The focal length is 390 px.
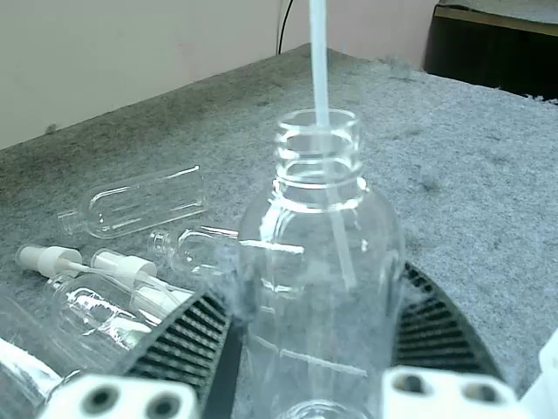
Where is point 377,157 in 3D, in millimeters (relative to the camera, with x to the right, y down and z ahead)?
(104, -53, 411)

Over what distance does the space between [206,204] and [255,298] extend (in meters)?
0.242

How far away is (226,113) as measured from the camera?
49.4 centimetres

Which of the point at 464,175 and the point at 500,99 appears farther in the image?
the point at 500,99

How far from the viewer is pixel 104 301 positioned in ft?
0.861

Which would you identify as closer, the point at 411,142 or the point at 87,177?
the point at 87,177

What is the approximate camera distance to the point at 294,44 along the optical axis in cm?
70.2

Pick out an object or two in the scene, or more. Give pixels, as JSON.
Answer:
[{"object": "clear bottle", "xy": [317, 287]}]

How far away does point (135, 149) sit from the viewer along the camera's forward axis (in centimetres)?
42.2

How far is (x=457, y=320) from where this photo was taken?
0.095 meters

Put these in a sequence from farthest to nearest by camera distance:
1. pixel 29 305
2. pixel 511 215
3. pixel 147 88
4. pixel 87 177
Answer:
pixel 147 88
pixel 87 177
pixel 511 215
pixel 29 305

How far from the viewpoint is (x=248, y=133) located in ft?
1.485

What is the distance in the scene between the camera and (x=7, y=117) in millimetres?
417

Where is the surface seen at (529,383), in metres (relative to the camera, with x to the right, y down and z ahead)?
(0.138, 0.096, 0.217)

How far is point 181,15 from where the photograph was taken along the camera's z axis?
1.706 feet

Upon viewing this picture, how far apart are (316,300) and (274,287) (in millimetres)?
13

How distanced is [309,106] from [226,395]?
459 millimetres

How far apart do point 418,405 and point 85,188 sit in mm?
363
